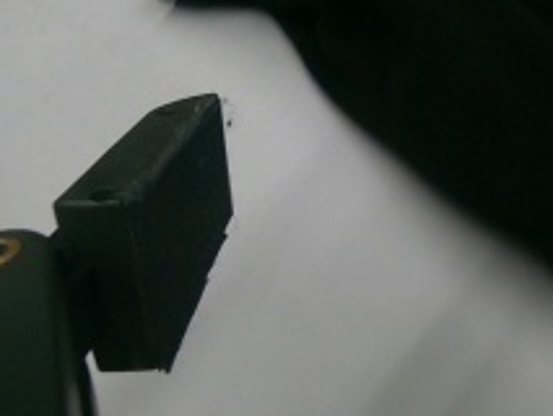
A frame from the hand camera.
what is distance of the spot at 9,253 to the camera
3.1 in
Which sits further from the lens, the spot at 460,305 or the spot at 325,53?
the spot at 325,53
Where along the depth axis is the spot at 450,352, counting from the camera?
5.4 in
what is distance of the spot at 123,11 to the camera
9.4 in
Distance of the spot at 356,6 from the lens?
7.6 in
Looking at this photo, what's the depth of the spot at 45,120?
8.4 in
